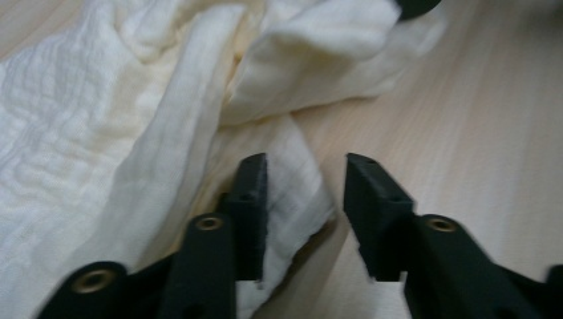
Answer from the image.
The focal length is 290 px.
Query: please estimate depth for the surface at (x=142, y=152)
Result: 0.077 m
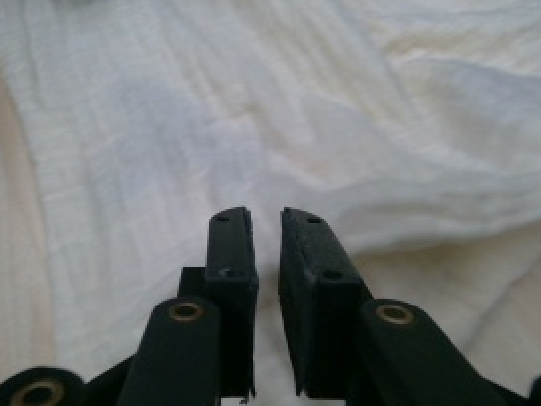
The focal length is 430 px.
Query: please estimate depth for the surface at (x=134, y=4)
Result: 0.209 m
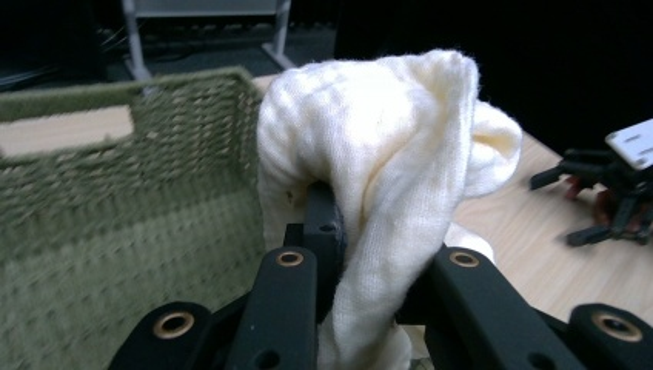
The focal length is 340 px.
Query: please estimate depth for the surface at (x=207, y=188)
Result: 0.339 m
